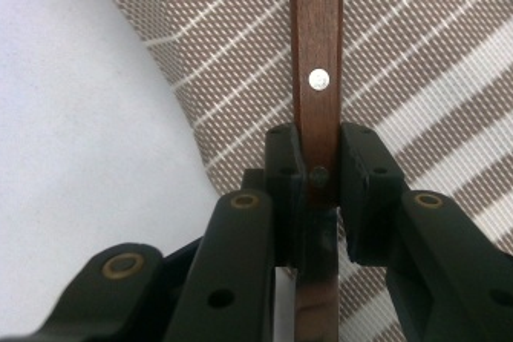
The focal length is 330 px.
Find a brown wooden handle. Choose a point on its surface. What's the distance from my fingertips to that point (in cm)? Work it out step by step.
Where the fingertips would meet: at (310, 169), depth ≈ 10.8 cm
Brown wooden handle: at (308, 45), depth ≈ 9.0 cm
Ahead = object depth - fingertip depth = 9.0 - 10.8 = -1.8 cm
Right of the fingertips ≈ -0.1 cm
Down from the fingertips ≈ -3.3 cm
Straight-line distance = √(ahead² + right² + down²) = √((-1.8)² + (-0.1)² + (-3.3)²) = 3.8 cm
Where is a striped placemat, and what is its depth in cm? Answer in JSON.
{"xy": [481, 80], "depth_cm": 10.5}
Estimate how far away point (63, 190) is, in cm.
11.0
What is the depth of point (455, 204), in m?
0.076
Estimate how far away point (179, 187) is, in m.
0.110
